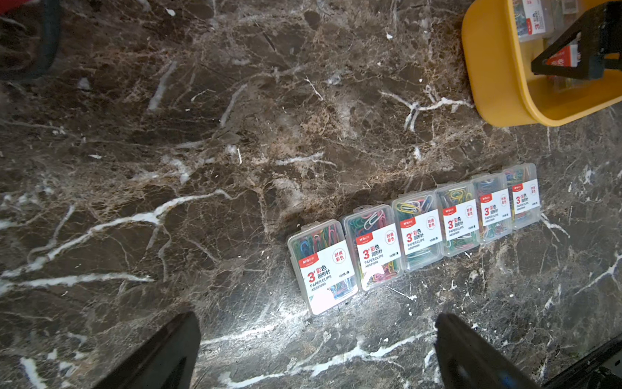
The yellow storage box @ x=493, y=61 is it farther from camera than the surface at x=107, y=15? Yes.
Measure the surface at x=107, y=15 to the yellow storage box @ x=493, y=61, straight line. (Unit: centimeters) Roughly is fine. 35 centimeters.
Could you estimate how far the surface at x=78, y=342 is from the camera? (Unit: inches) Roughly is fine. 7 inches.
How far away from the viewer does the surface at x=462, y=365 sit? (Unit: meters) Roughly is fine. 0.08 meters.
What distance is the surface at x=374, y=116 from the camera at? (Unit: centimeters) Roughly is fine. 26 centimeters.
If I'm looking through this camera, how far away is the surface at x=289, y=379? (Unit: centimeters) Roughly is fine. 24 centimeters.
